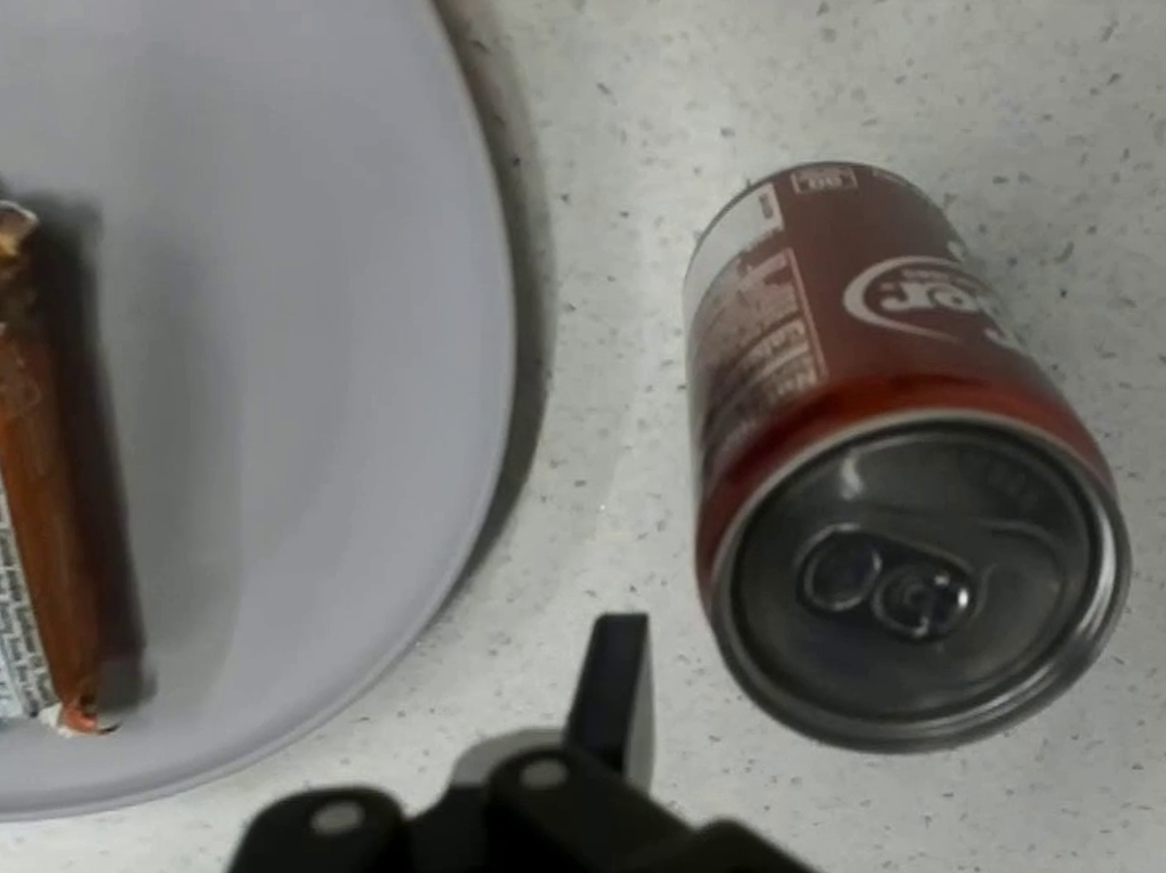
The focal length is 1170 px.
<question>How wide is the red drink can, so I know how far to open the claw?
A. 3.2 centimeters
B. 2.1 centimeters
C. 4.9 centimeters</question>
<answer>C</answer>
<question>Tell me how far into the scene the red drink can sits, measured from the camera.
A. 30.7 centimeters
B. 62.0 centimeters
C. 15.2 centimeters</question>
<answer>C</answer>
